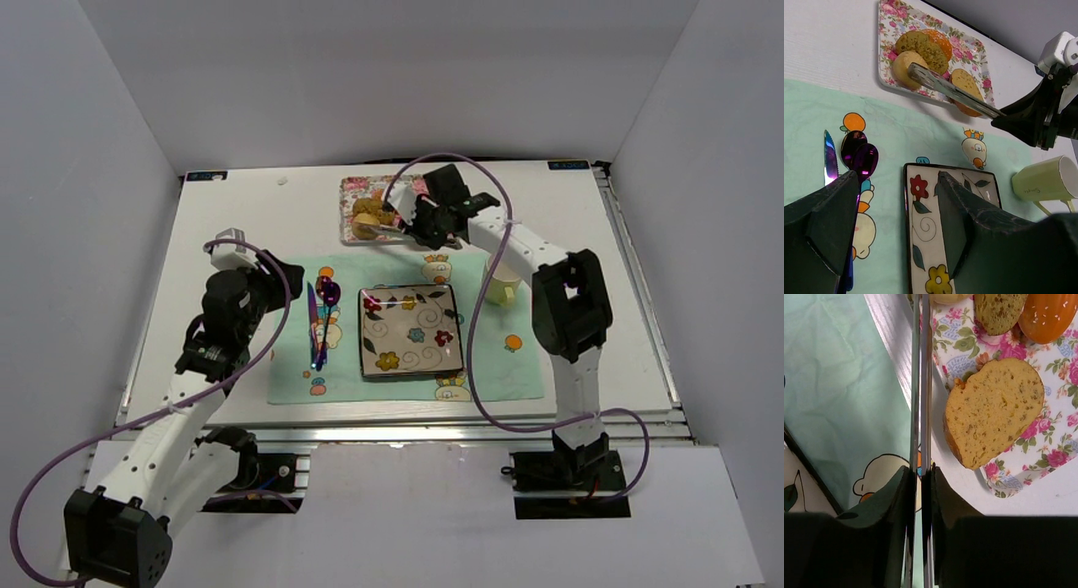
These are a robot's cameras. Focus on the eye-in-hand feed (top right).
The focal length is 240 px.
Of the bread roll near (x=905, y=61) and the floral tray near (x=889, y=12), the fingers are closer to the bread roll.
